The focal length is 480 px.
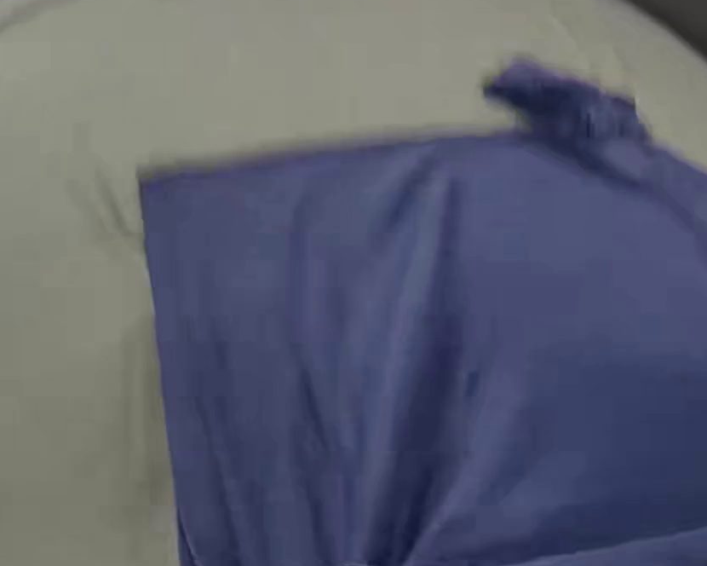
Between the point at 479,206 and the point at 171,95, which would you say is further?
the point at 171,95

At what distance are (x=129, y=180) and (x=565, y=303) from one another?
33.6 cm

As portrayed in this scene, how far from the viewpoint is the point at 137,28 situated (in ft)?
1.926

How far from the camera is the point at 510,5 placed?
789 mm

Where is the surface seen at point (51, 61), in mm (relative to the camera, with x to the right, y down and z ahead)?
(-378, -315, 526)

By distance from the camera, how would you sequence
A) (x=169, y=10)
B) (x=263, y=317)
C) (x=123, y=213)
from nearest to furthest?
(x=263, y=317), (x=123, y=213), (x=169, y=10)

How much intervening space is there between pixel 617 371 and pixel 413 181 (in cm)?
20.4

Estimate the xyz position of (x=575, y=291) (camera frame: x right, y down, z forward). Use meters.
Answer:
(0.154, 0.000, 0.319)

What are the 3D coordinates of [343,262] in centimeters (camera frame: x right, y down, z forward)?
(-0.6, -1.4, 31.4)

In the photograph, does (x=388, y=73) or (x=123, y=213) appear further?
(x=388, y=73)

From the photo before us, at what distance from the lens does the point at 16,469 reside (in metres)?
0.219

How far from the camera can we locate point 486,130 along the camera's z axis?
17.64 inches

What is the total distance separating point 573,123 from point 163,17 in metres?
0.554

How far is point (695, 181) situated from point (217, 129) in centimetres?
44.7

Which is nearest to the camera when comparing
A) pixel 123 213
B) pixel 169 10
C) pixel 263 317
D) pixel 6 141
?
pixel 263 317

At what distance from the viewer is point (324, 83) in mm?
480

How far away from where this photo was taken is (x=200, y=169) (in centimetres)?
37.2

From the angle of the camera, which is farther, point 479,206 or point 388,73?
point 388,73

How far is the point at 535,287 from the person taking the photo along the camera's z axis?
1.049 ft

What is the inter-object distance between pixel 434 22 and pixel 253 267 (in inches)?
21.26

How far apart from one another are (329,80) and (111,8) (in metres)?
0.460

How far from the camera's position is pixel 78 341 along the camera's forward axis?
0.265m

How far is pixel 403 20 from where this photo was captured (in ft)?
2.109
